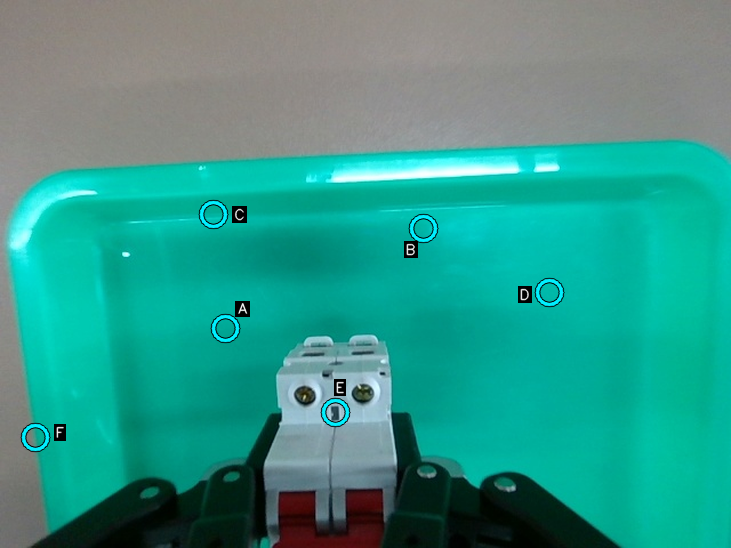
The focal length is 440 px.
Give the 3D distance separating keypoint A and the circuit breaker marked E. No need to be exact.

That's roughly 11 centimetres.

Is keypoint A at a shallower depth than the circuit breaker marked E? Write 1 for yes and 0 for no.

0

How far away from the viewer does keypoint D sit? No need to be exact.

Roughly 22 centimetres from the viewpoint.

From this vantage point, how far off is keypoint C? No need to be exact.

I'd say 22 centimetres.

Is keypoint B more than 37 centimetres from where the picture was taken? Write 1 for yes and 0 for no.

0

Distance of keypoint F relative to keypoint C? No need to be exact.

It's about 14 centimetres.

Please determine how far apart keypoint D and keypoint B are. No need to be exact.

Approximately 7 centimetres.

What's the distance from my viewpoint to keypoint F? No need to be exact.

Keypoint F sits about 21 centimetres away.

